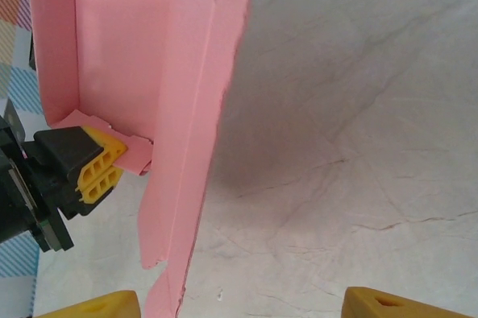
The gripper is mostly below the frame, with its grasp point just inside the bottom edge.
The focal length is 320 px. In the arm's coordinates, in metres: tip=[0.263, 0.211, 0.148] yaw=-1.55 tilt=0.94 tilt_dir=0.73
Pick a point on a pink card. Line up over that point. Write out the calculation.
Pink card: at (137, 64)
Spot straight below the gripper: (387, 275)
Error right in the image ≈ -0.155 m
Error up in the image ≈ 0.171 m
Image right, in the arm's axes = (cos(yaw), sin(yaw)) = (cos(-1.55), sin(-1.55)) = (0.021, -1.000)
Image up, in the arm's axes = (-sin(yaw), cos(yaw)) = (1.000, 0.021)
Move = error right × image right + error up × image up = -0.155 × (0.021, -1.000) + 0.171 × (1.000, 0.021) = (0.168, 0.159) m
Target = tip + move = (0.263, 0.211) + (0.168, 0.159) = (0.431, 0.370) m
Distance to move = √(0.168² + 0.159²) = 0.231 m
Lined up before the move (within 0.02 m)? 0.231 ≥ 0.02, so no
